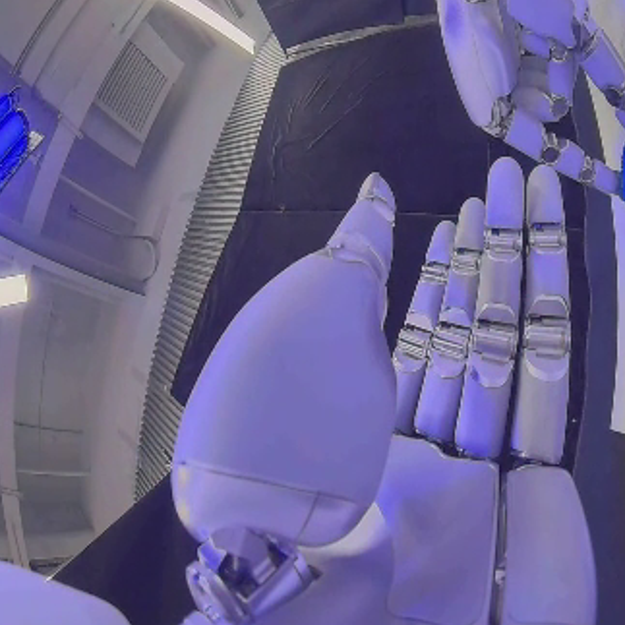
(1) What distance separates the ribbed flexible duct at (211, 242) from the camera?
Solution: 1.26 meters.
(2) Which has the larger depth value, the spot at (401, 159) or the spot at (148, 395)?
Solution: The spot at (148, 395).
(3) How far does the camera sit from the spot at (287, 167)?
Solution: 1.04 meters.
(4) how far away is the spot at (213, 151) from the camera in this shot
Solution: 1.46 meters.
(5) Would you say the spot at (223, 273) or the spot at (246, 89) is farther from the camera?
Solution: The spot at (246, 89).
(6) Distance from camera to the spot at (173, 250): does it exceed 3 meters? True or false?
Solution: False.
